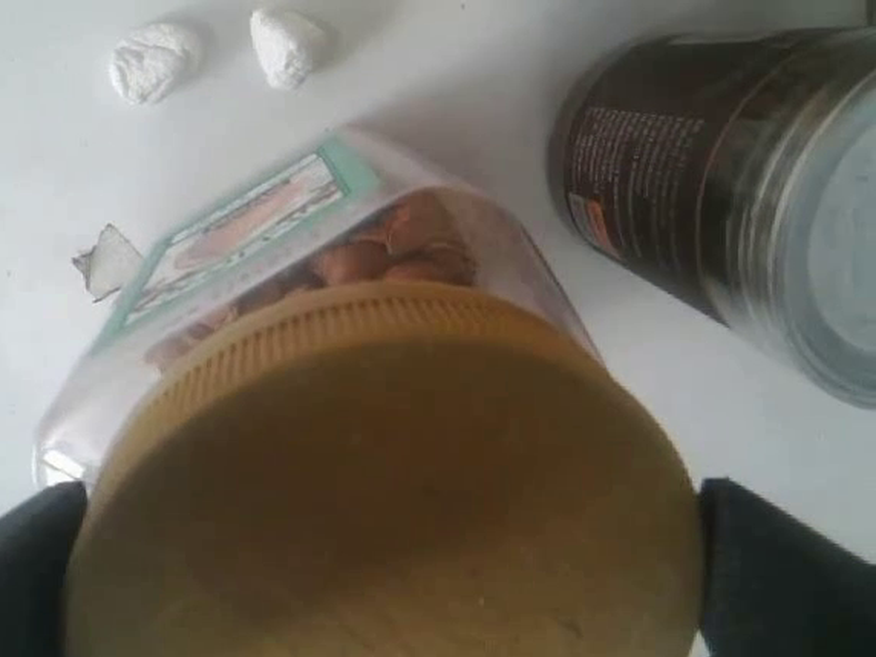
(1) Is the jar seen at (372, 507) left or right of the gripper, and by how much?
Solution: 0.3 centimeters to the left
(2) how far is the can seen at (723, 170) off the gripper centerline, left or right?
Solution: 6.9 centimeters to the right
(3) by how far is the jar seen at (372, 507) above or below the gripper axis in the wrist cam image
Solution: 2.2 centimeters up
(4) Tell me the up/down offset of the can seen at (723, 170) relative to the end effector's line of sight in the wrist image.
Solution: 4.8 centimeters up
